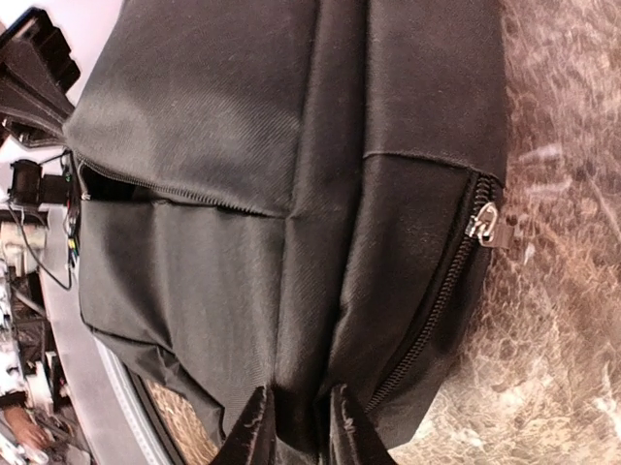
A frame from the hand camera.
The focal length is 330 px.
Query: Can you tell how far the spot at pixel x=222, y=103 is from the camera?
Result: approximately 10 cm
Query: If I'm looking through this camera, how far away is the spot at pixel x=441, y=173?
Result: approximately 10 cm
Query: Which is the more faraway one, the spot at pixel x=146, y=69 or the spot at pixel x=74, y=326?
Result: the spot at pixel x=74, y=326
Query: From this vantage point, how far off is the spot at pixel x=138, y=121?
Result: approximately 12 cm
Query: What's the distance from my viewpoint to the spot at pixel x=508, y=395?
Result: approximately 13 cm
